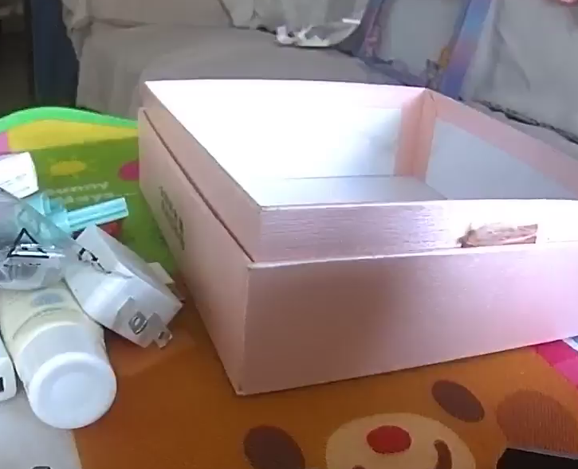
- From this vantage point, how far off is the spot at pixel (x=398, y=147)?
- About 0.417 metres.
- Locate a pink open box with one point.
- (x=437, y=303)
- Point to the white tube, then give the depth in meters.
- (x=58, y=351), 0.164 metres
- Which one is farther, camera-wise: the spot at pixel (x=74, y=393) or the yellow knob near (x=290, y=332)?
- Not in view.
